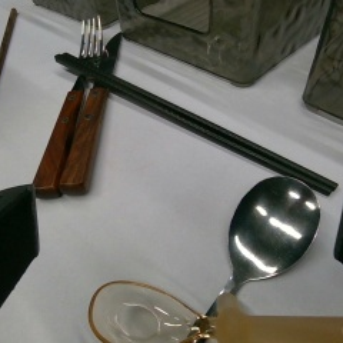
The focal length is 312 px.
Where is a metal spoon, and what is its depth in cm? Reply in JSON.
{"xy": [272, 229], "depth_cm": 14.0}
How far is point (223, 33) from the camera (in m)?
0.21
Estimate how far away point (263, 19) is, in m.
0.20
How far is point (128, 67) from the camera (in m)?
0.27
